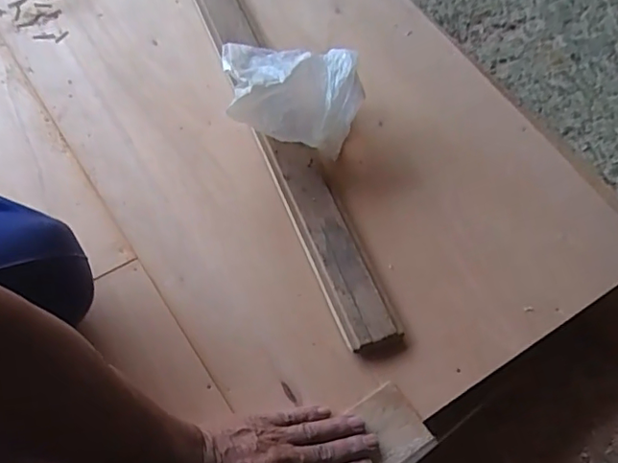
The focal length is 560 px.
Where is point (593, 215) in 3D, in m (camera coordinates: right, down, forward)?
(0.306, -0.014, 0.653)

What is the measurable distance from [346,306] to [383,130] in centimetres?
22.7

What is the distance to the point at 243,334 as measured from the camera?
53.4cm

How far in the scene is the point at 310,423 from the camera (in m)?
0.48

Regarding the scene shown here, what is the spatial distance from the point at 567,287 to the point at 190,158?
0.42m

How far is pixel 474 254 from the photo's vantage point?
0.61m

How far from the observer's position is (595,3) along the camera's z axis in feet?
3.30

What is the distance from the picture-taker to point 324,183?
0.62 metres

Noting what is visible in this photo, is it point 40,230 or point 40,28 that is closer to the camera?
point 40,230

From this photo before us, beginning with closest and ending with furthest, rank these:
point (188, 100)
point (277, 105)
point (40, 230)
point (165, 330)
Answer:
point (40, 230), point (165, 330), point (277, 105), point (188, 100)

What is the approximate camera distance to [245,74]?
1.913ft

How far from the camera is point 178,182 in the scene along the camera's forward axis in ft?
1.94

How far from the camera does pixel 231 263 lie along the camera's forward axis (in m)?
0.56

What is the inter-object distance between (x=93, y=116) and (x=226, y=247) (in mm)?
229

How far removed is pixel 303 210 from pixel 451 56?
309mm

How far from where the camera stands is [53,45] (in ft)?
2.18

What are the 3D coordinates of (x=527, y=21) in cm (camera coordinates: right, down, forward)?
(33.6, -32.4, 96.5)

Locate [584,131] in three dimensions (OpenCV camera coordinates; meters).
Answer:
(0.385, -0.136, 0.862)

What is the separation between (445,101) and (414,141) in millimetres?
76

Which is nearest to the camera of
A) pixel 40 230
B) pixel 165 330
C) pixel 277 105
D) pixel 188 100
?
pixel 40 230

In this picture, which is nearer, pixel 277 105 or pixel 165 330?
pixel 165 330

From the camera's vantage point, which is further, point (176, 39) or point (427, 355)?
point (176, 39)

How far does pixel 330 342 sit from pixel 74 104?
397 millimetres
